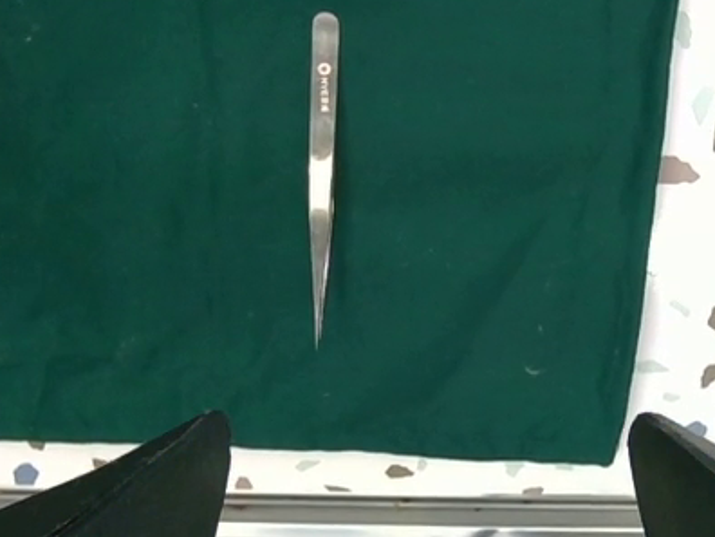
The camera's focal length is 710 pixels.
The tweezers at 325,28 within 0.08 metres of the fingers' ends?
No

